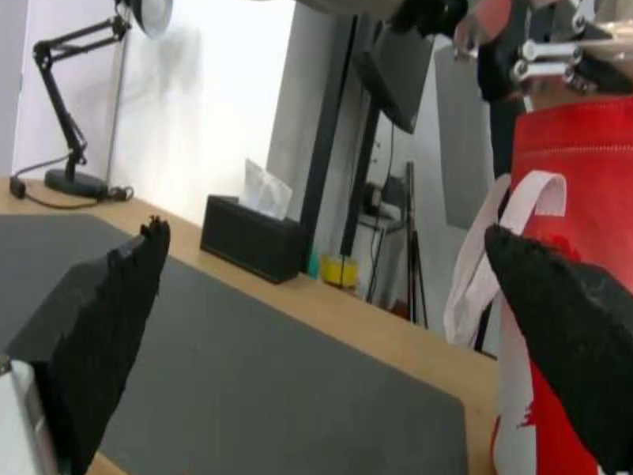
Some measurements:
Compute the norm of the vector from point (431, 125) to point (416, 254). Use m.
Roughly 0.752 m
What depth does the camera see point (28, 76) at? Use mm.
Roughly 1219 mm
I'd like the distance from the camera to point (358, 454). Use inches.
Roughly 15.8 in
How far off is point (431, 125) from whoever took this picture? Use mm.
Roughly 2969 mm
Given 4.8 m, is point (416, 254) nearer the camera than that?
Yes
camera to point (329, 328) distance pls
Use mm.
Roughly 644 mm
